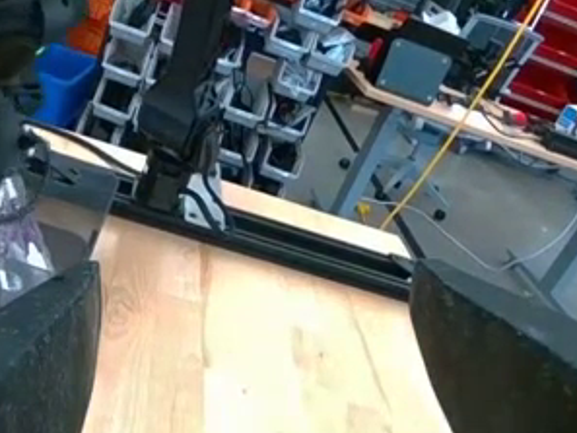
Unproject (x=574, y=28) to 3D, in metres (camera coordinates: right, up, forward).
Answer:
(2.071, 1.392, 4.854)

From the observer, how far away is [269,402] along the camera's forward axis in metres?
0.555

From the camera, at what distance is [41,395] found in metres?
0.074

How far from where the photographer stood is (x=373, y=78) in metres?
2.342

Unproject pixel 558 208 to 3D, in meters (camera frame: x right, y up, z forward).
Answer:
(1.895, 0.065, 4.783)

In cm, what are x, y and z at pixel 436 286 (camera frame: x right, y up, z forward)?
(2.2, -1.1, 10.2)

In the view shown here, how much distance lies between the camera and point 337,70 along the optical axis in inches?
90.72

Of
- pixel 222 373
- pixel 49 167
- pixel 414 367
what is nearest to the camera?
pixel 222 373

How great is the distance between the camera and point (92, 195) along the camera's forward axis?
61.8cm

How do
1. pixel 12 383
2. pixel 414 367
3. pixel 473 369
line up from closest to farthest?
1. pixel 12 383
2. pixel 473 369
3. pixel 414 367

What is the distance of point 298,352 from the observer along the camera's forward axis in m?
0.636

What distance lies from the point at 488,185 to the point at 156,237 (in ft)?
13.857

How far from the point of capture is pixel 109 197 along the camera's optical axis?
0.624 meters

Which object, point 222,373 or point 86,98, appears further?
point 86,98

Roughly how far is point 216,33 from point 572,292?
10.507 feet

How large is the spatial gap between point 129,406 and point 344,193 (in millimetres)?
2533

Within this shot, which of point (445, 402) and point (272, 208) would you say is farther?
point (272, 208)

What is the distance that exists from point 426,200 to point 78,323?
381.4cm

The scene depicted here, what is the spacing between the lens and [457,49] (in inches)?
90.46

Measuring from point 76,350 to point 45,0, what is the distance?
0.336m

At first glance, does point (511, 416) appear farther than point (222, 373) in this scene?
No

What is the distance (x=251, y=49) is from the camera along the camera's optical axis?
7.632 ft

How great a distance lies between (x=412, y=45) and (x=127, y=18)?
1.031 metres
